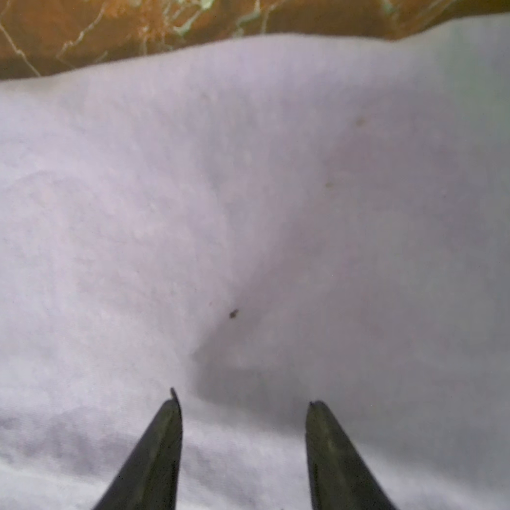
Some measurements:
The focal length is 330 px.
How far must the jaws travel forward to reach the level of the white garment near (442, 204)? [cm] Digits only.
2.0
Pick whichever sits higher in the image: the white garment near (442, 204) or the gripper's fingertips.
the white garment near (442, 204)
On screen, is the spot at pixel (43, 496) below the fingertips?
yes
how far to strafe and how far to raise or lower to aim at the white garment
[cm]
5.6 right, 5.2 up
